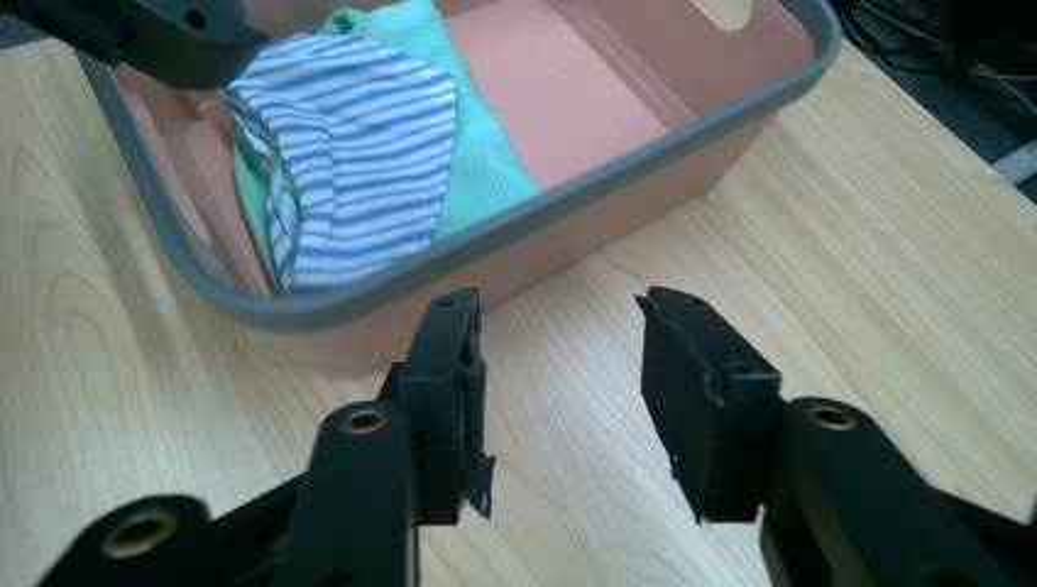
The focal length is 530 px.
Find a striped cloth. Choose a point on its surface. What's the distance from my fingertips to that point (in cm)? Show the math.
Where the fingertips would meet: pixel (559, 324), depth ≈ 11.2 cm
Striped cloth: pixel (341, 103), depth ≈ 24.8 cm
Forward = object depth - fingertip depth = 24.8 - 11.2 = 13.6 cm
Right of the fingertips ≈ -9.1 cm
Down from the fingertips ≈ -9.5 cm
Straight-line distance = √(forward² + right² + down²) = √(13.6² + (-9.1)² + (-9.5)²) = 18.9 cm
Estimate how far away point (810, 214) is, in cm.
29.2
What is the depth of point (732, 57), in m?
0.27
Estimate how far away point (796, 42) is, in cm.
23.8
